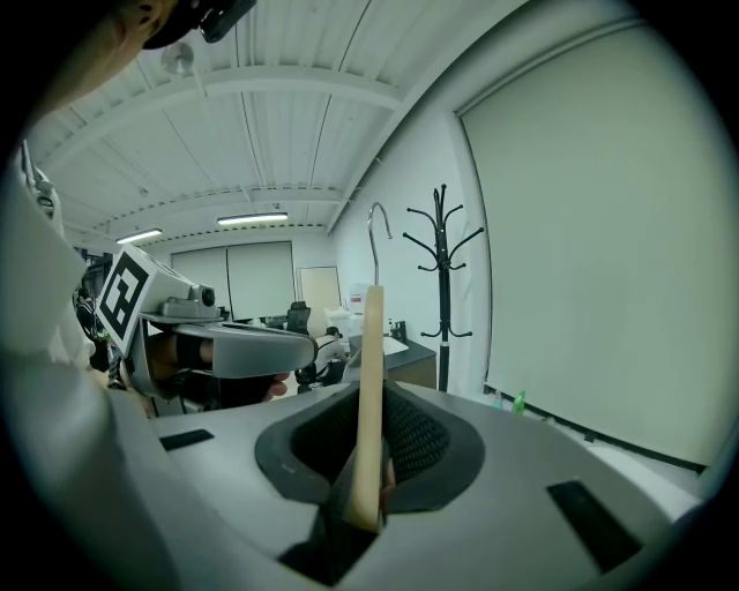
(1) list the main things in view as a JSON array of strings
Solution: ["hanger", "coat stand", "gripper", "black and white marker", "window blinds", "ceiling lights", "office chair", "desk", "green bottle"]
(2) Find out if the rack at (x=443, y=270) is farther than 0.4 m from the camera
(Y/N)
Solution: Y
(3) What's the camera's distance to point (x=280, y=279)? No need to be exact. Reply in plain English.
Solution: By my estimate, point (x=280, y=279) is 4.5 m from the camera.
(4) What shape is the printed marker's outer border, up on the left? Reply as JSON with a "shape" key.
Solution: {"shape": "square"}
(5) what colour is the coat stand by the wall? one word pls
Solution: Black
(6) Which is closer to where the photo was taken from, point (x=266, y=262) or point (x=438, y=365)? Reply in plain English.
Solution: Depth-wise, of point (x=266, y=262) and point (x=438, y=365), the nearer is point (x=438, y=365).
